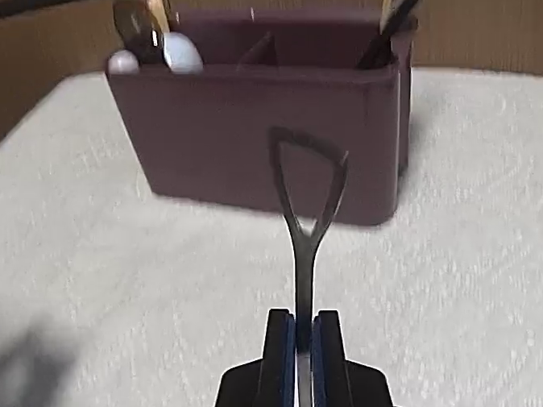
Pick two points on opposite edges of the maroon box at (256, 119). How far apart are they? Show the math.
True span ≈ 12.9 cm
Edge pixels: (251, 208), (263, 11)
Span in pixels = sqrt((263 - 251)^2 + (208 - 11)^2) = 197 px
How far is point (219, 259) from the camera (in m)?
0.29
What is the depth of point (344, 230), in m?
0.30
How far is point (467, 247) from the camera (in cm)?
27.6
